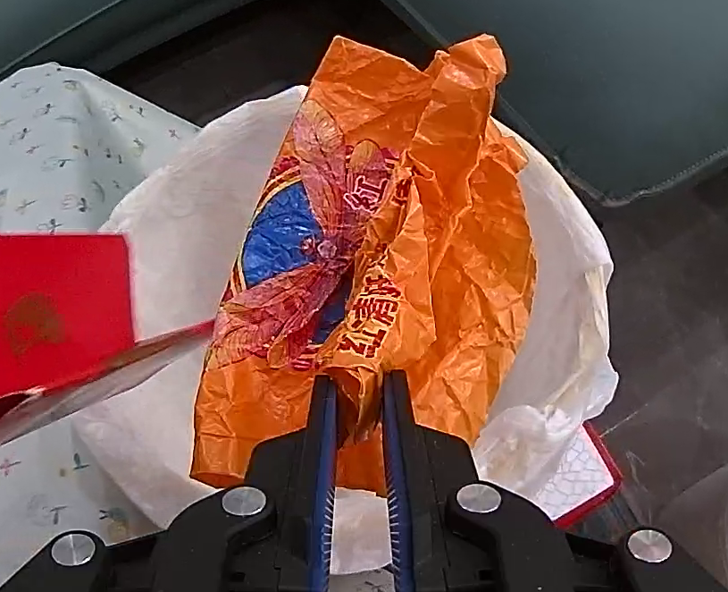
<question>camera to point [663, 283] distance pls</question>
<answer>71.9cm.</answer>
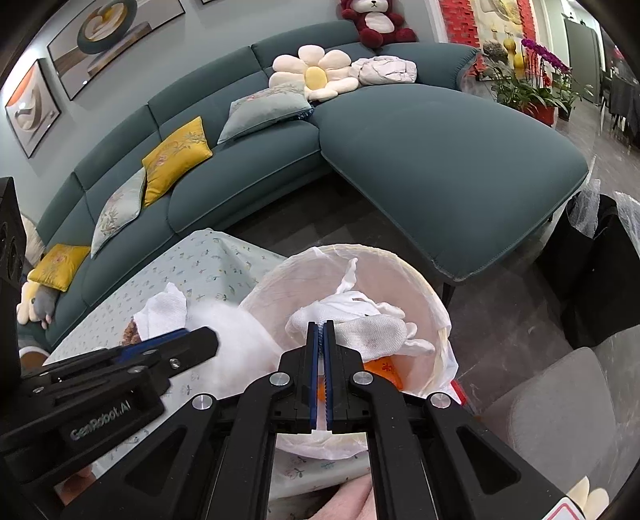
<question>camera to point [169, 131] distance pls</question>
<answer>108.1cm.</answer>
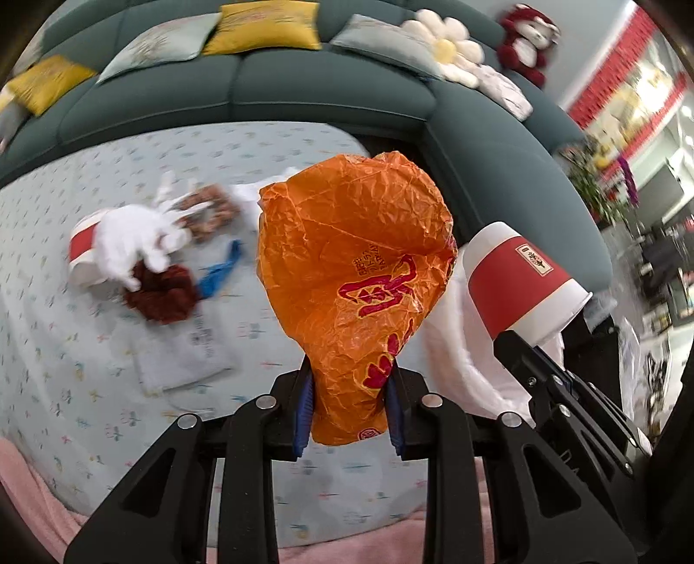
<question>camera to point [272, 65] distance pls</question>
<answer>61.5cm.</answer>
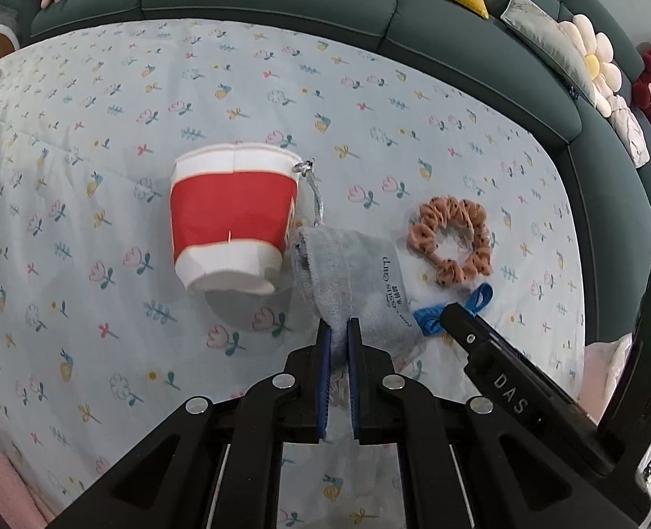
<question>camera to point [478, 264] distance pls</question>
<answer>19.5cm.</answer>
